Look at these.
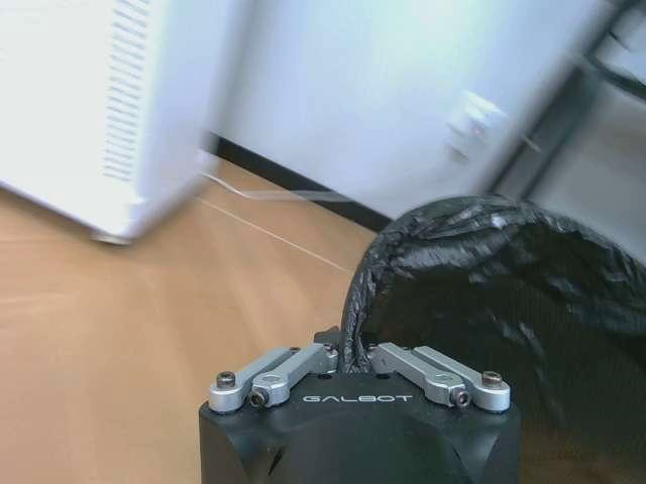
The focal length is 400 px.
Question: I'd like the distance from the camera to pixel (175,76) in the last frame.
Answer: 59.7 centimeters

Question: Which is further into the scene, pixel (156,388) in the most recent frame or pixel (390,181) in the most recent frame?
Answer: Pixel (390,181) in the most recent frame

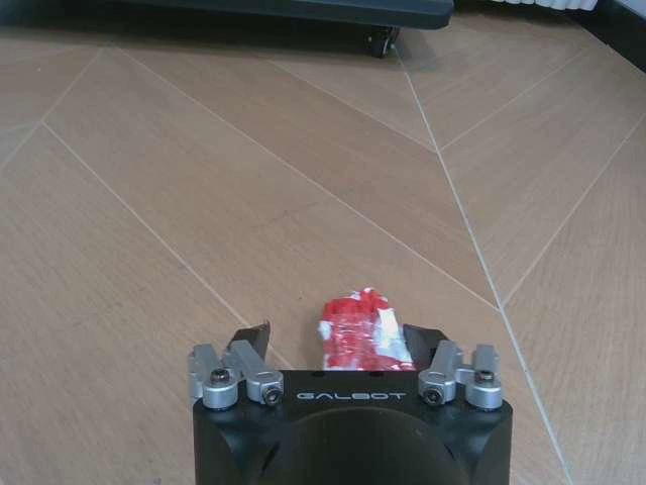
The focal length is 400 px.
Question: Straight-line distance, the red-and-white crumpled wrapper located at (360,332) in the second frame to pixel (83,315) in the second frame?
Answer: 17.2 centimeters

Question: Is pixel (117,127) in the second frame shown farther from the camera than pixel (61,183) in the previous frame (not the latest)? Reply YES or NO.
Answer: NO

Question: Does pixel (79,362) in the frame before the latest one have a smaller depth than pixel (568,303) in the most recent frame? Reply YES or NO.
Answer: NO

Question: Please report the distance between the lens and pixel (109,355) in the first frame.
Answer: 57.0 centimeters

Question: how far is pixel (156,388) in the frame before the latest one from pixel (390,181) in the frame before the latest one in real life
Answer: 74.7 centimeters

